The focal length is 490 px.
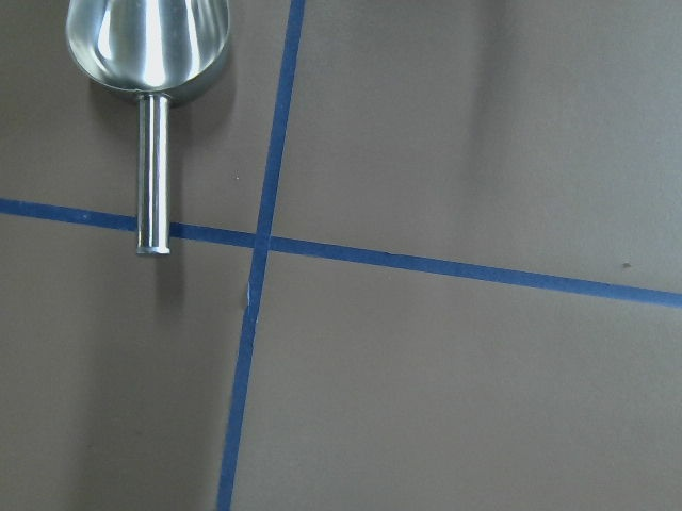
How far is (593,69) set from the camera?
0.35 metres

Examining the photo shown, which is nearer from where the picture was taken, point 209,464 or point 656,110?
point 209,464

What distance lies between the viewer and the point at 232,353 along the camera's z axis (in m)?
0.33

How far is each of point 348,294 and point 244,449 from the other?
0.13 metres

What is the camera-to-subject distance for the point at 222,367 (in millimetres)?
331

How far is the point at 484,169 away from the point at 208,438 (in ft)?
0.86

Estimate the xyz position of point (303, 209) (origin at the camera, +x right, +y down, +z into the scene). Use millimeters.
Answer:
(-27, -31, 337)

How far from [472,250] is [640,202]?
12.8 cm

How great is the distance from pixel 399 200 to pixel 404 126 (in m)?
0.05

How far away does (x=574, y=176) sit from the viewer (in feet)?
1.15

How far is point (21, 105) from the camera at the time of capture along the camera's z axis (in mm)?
328

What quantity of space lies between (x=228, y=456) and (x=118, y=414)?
0.255 feet

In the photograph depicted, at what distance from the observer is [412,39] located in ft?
1.13

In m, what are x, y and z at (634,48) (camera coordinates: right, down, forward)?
(0.212, -0.149, 0.356)

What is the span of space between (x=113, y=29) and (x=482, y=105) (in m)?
0.25

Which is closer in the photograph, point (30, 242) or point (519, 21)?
point (30, 242)

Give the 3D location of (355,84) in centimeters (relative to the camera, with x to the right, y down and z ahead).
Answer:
(0.9, -11.8, 34.2)

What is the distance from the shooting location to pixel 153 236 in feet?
0.90

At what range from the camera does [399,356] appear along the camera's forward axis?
0.34 m

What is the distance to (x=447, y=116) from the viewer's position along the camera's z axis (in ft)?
1.13
